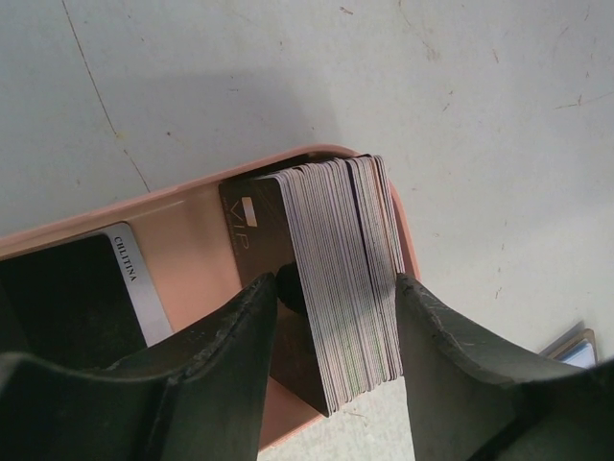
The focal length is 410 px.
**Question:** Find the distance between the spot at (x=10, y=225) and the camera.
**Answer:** about 153 millimetres

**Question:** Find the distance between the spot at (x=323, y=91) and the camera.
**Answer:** about 198 millimetres

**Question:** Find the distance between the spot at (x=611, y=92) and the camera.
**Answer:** about 291 millimetres

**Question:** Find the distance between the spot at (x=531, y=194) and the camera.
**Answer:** about 262 millimetres

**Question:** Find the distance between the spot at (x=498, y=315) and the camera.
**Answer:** about 256 millimetres

